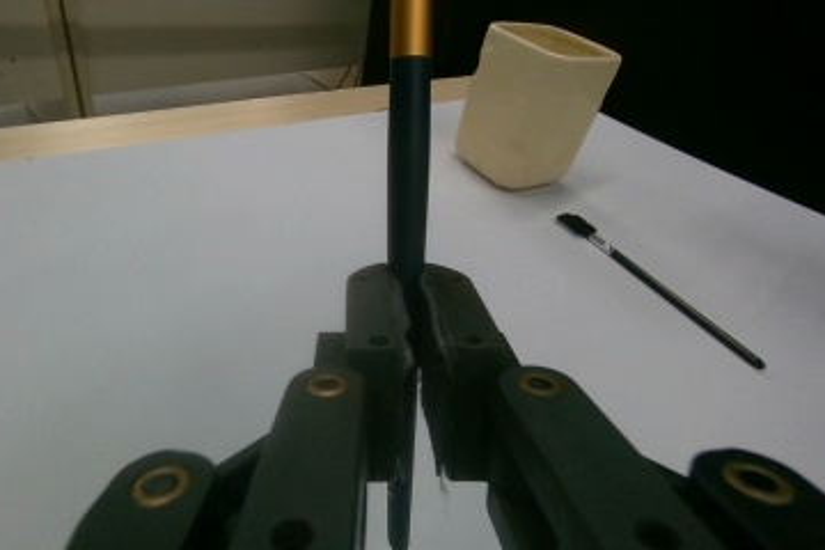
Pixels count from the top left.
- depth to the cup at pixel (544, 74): 35 centimetres
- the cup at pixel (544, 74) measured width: 10 centimetres
